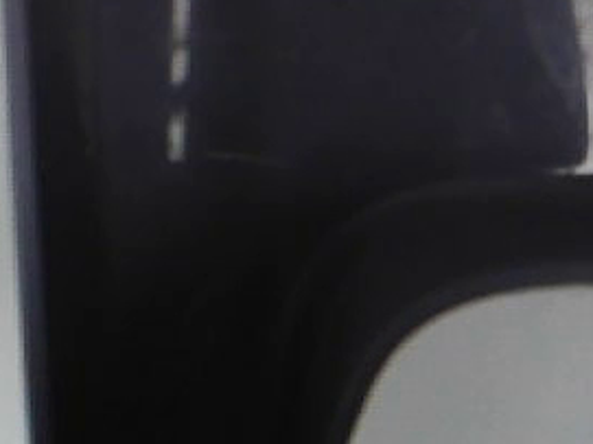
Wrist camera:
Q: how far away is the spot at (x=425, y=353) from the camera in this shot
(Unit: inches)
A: Close to 6.8 in.
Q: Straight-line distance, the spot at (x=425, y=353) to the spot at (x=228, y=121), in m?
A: Looks like 0.082 m.
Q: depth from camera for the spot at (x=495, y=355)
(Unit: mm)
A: The spot at (x=495, y=355) sits about 174 mm away.
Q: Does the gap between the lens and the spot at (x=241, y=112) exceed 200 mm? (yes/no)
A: No
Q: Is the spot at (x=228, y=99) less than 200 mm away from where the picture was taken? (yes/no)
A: Yes
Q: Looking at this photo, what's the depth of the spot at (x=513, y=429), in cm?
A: Around 17.8 cm.
